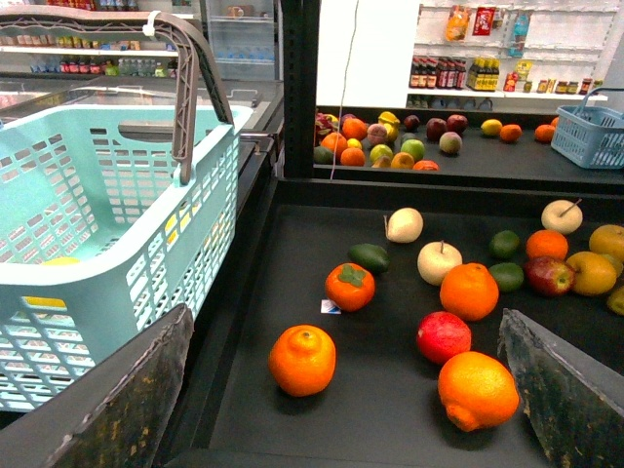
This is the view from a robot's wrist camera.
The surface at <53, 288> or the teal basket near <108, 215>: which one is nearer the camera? That's the surface at <53, 288>.
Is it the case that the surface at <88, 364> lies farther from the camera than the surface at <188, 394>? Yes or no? No
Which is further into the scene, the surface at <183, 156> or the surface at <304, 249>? I think the surface at <304, 249>.
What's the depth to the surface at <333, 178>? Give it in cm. About 110.4 cm from the camera.
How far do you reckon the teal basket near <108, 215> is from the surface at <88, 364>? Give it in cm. 37.2 cm or so.
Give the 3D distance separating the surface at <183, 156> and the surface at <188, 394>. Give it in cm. Somewhere around 30.7 cm.
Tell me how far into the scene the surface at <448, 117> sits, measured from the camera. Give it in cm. Around 170.8 cm.
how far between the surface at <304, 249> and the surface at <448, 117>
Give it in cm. Roughly 118.8 cm.
